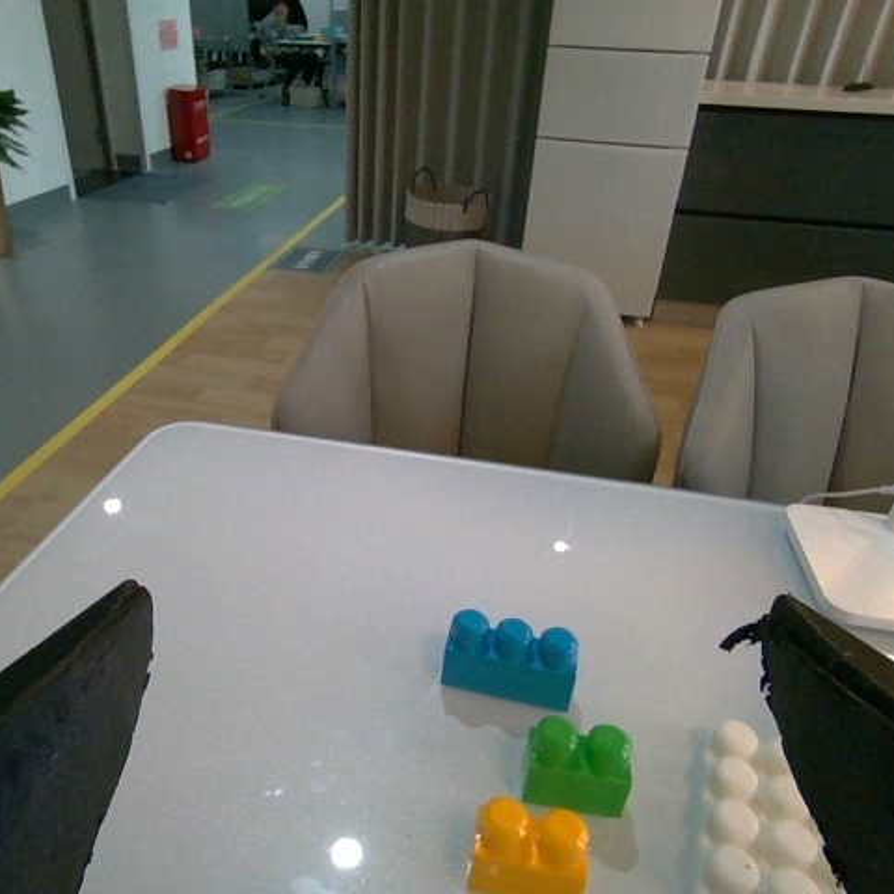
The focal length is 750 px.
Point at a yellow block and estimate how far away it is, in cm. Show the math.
Location: (531, 848)
Edges: (474, 845), (589, 845)
Apparent size = 589 − 474 = 115 px
Real size ≈ 6.1 cm
Depth = focal length × real size / apparent size = 750 × 6.1 / 115 = 39.8 cm
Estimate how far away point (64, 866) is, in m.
0.079
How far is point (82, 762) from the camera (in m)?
0.081
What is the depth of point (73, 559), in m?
0.675
